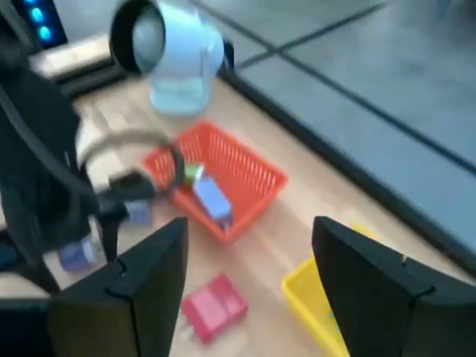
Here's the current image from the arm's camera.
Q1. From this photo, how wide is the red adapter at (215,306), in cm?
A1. Close to 5.6 centimeters.

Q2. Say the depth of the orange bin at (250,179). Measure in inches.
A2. The camera is 17.2 inches from the orange bin at (250,179).

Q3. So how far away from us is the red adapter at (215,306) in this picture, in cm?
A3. 31.9 centimeters from the camera.

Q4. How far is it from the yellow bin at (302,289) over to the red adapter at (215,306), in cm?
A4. It comes to 9.2 centimeters.

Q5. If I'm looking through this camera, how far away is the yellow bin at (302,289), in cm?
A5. Somewhere near 33.3 centimeters.

